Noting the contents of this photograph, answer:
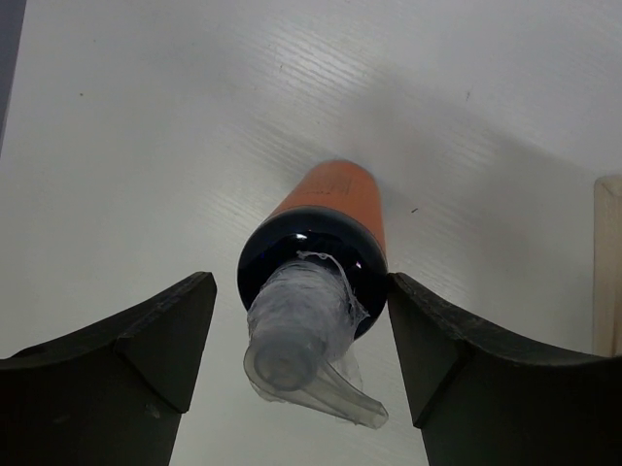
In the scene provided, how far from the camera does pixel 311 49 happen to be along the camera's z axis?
9.15 inches

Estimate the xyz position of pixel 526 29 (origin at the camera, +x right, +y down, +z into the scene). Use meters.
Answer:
(0.121, -0.119, 0.214)

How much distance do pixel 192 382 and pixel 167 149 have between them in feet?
0.615

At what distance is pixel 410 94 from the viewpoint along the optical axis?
0.767 feet

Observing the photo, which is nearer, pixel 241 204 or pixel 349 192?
pixel 349 192

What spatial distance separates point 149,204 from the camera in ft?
0.923

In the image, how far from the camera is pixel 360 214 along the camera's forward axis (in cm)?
14.7

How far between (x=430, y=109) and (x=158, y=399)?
0.705ft

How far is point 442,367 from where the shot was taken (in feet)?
0.291

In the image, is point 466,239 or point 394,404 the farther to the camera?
point 394,404

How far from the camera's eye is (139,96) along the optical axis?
0.839 feet

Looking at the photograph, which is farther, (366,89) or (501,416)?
(366,89)

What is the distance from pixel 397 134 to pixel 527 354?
0.641 feet

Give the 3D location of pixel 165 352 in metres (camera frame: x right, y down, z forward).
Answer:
(-0.041, 0.032, 0.105)

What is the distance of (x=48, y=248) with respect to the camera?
30.6 cm

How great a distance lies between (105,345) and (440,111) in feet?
0.729

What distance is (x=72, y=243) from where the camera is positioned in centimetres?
30.2

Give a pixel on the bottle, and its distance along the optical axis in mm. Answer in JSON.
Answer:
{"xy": [330, 199], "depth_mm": 149}
